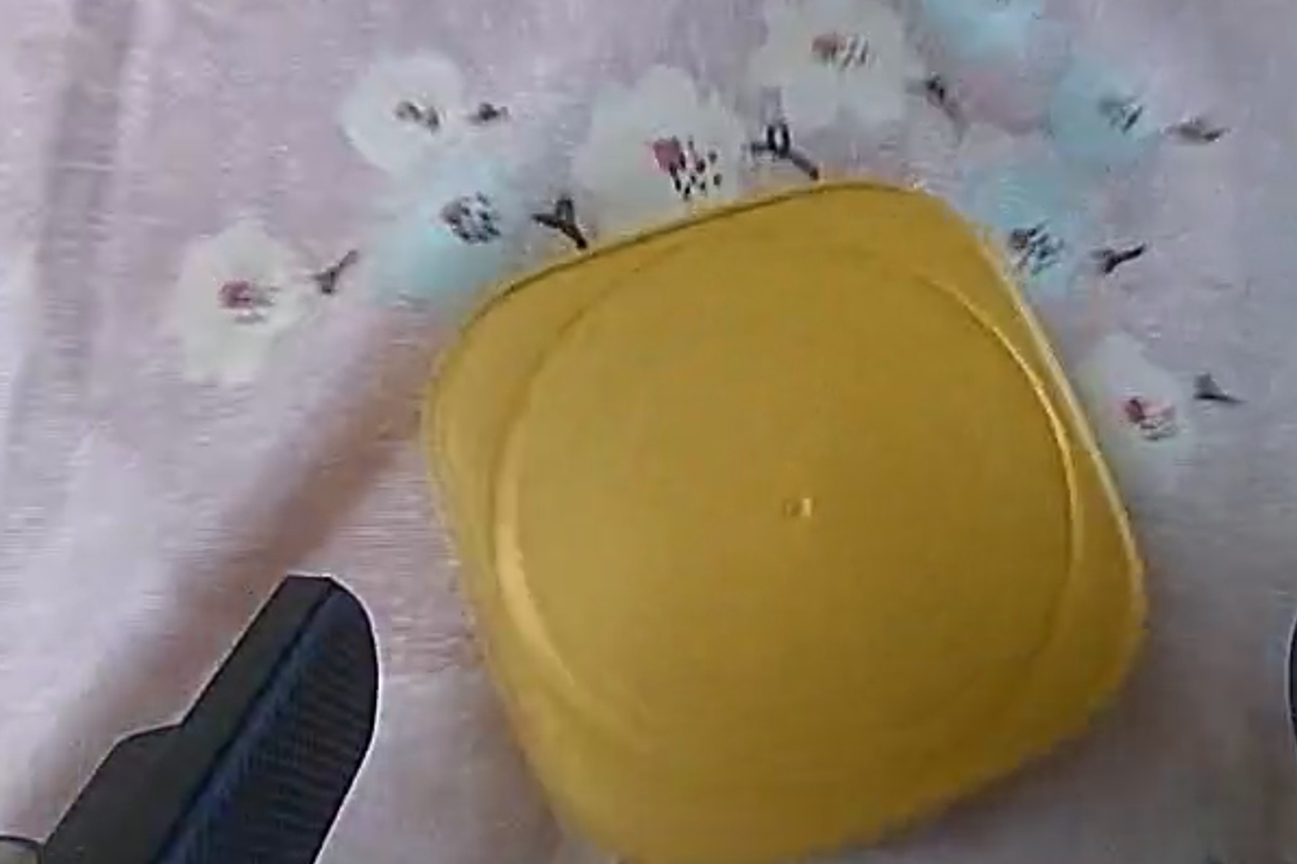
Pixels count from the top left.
How far should the jaws open to grab the yellow container, in mm? Digits only.
=> 66
